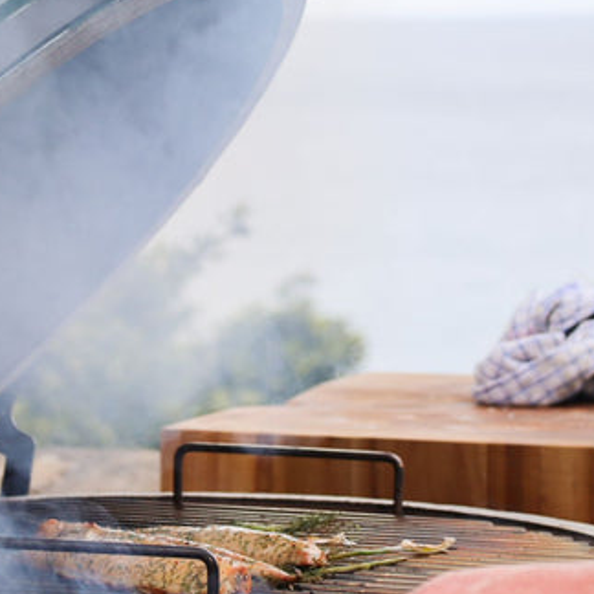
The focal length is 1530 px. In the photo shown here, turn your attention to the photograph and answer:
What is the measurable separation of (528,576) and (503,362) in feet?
7.56

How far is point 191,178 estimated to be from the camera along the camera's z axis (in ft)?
6.28

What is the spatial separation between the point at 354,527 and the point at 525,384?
1339 mm

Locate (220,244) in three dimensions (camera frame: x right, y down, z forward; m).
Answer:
(-0.28, -0.19, 5.55)

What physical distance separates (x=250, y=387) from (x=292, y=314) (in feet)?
8.06

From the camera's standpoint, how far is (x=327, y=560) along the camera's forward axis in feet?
6.00

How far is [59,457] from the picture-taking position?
5.94 metres

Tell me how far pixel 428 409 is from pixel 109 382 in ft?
10.7

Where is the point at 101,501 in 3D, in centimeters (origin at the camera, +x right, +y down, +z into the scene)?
(-28, 29, 223)

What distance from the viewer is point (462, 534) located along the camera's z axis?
201 cm

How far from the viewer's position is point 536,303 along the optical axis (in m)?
3.49

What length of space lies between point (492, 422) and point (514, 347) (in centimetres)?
38

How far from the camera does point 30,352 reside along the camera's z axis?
1.94 meters

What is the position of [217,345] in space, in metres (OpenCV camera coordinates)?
(-0.34, 0.21, 6.62)

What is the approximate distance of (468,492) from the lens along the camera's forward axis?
113 inches

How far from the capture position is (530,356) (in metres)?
3.39

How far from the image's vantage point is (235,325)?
6.93 m

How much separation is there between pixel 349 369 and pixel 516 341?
186 inches
